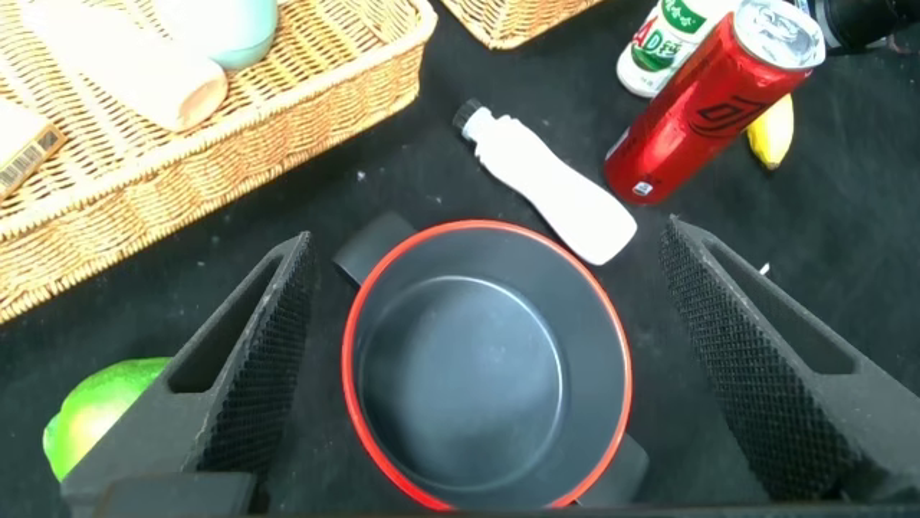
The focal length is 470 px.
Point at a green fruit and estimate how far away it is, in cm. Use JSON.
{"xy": [97, 402], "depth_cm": 19.1}
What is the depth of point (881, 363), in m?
0.358
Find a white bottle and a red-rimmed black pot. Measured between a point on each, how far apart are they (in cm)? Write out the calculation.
White bottle: at (582, 210), depth ≈ 31.4 cm
Red-rimmed black pot: at (486, 376), depth ≈ 29.0 cm
Difference in the image plane ≈ 12.5 cm
Depth difference = 31.4 - 29.0 = 2.4 cm
Distance = sqrt(difference in the image plane^2 + depth difference^2) = sqrt(12.5^2 + 2.4^2) = 12.7 cm
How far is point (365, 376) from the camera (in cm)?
27.5
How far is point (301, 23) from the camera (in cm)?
36.0
